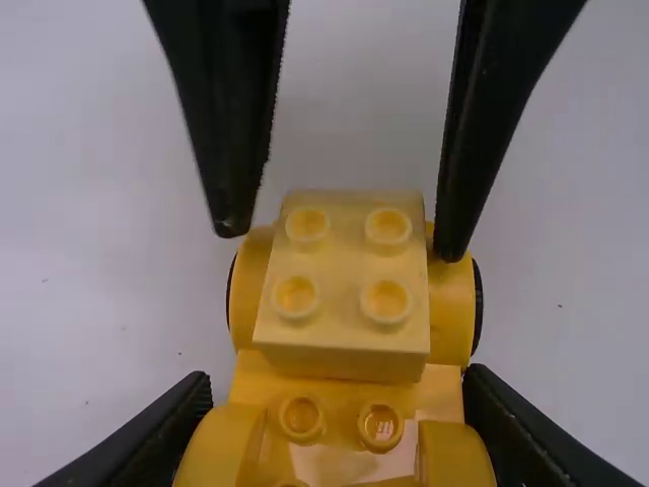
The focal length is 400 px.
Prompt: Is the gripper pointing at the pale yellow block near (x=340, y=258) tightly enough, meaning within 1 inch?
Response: Nope.

